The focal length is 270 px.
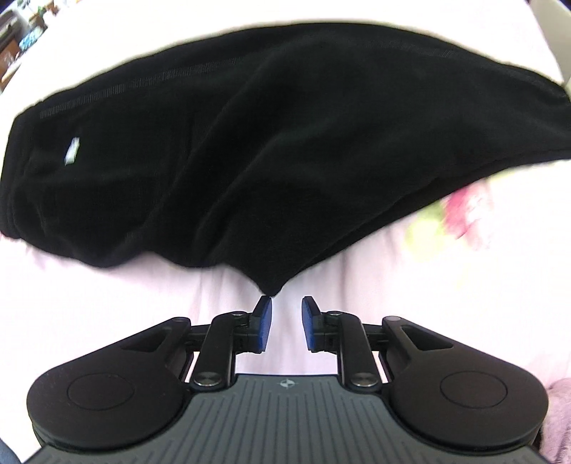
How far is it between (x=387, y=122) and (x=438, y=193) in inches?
2.91

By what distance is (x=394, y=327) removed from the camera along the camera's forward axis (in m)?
0.088

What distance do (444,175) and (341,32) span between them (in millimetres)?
210

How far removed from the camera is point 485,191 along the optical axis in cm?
18.6

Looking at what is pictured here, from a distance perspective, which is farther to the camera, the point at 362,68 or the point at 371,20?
the point at 371,20

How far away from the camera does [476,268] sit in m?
0.167

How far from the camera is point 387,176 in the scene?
0.186 meters

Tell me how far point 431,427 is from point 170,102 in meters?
0.269

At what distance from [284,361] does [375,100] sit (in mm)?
227

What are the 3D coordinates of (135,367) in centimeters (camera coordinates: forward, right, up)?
(5.8, -4.2, -3.6)

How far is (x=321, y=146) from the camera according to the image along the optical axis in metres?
0.191

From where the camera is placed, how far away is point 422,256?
6.81 inches

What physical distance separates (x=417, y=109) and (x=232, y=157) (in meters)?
0.176

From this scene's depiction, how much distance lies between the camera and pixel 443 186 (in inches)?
7.42

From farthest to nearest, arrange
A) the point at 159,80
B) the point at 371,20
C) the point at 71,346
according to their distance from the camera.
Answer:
the point at 371,20, the point at 159,80, the point at 71,346

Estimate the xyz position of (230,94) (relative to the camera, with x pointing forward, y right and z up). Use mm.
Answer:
(206, -50, 129)

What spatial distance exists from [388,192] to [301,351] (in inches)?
5.08

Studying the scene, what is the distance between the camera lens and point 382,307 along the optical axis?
165 millimetres

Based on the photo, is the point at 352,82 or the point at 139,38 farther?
the point at 139,38

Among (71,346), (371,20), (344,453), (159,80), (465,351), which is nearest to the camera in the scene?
(344,453)

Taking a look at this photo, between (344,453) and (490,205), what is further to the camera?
(490,205)

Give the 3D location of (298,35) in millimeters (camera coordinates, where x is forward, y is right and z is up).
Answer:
(239, 13, 236)

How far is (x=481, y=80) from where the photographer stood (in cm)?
22.8
